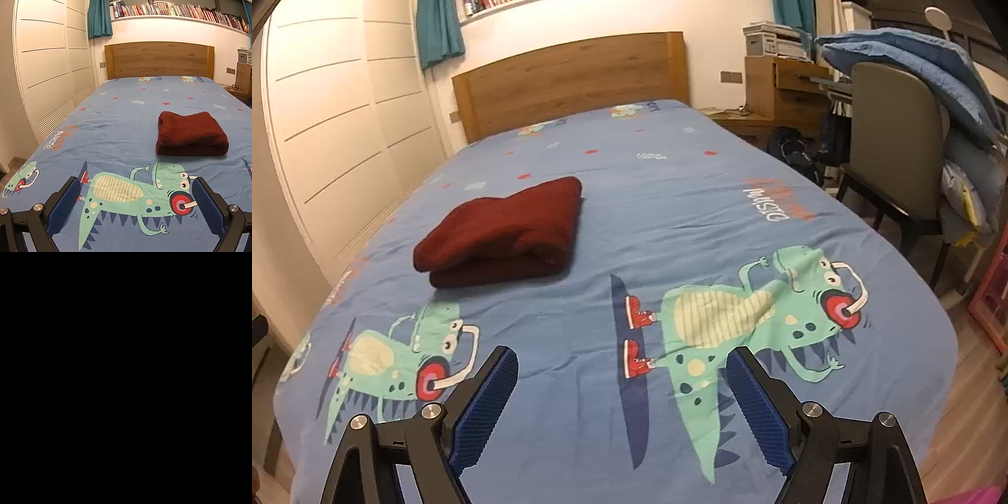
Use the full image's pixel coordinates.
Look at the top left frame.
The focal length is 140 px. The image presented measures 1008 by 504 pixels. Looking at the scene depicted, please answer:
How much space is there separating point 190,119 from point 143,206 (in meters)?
0.288

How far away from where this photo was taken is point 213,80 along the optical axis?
1.564 m

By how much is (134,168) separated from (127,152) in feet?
0.215

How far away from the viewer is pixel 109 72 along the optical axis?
167.1 cm

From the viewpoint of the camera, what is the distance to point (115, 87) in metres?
1.147

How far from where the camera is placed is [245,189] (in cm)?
20.6

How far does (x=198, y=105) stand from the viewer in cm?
67.2

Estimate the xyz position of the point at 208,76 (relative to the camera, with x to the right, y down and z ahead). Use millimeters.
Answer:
(1070, -682, 1520)

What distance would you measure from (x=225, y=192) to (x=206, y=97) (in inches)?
29.71

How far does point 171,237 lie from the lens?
0.171m

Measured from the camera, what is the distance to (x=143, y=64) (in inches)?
62.31

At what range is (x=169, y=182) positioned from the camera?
27.7cm

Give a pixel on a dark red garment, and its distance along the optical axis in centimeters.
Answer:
(190, 134), 31.6 centimeters

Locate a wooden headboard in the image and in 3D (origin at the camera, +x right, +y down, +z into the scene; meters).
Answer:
[159,60], at (0.393, -0.806, 1.538)

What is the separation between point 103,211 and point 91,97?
812 mm

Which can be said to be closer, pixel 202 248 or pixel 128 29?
pixel 202 248

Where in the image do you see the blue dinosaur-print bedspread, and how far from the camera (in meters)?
(130, 126), 0.518 meters

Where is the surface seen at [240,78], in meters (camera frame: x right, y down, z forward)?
(1.539, -0.710, 1.345)

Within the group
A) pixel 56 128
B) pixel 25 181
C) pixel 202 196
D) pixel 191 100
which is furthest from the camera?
pixel 191 100

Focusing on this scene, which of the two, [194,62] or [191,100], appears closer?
[191,100]
